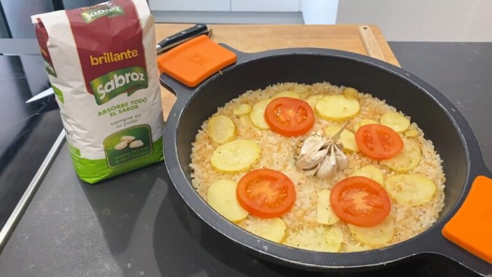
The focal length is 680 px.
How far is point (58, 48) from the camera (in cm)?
63.5
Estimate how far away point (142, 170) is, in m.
0.760
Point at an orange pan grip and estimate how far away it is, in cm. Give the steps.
Location: (195, 60)
Opposite edges: (158, 67), (234, 53)
Size in the image = sqrt((234 - 158)^2 + (67 - 53)^2) = 77 px
Real size ≈ 8.9 cm
Depth = focal length * real size / size in the image = 680 * 8.9 / 77 = 78.6 cm
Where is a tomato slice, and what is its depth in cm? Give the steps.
Location: (360, 201)
Opposite edges: (331, 193), (390, 210)
Size in the image = sqrt((390 - 331)^2 + (210 - 193)^2) = 61 px
Real size ≈ 6.4 cm
Depth = focal length * real size / size in the image = 680 * 6.4 / 61 = 71.3 cm
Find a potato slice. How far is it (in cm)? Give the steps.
Location: (236, 156)
Opposite edges: (210, 163), (260, 149)
Size in the image = sqrt((260 - 210)^2 + (163 - 149)^2) = 52 px
Real size ≈ 5.8 cm
Depth = focal length * real size / size in the image = 680 * 5.8 / 52 = 75.8 cm
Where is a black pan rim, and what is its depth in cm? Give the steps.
Location: (308, 256)
Opposite edges: (170, 174), (467, 181)
Size in the image = sqrt((467 - 170)^2 + (181 - 174)^2) = 297 px
Real size ≈ 26.6 cm
Depth = focal length * real size / size in the image = 680 * 26.6 / 297 = 60.9 cm
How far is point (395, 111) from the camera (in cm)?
83.1
